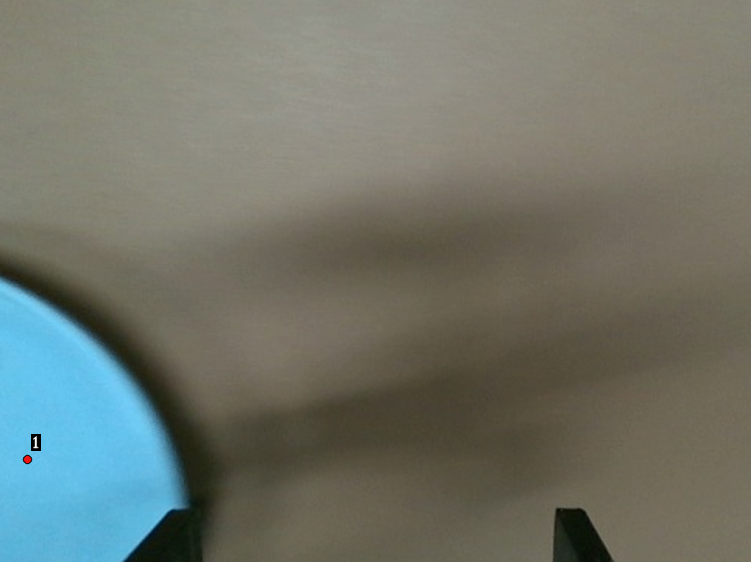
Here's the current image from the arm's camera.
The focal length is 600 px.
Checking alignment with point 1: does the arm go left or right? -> left
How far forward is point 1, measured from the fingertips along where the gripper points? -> Around 63 millimetres forward.
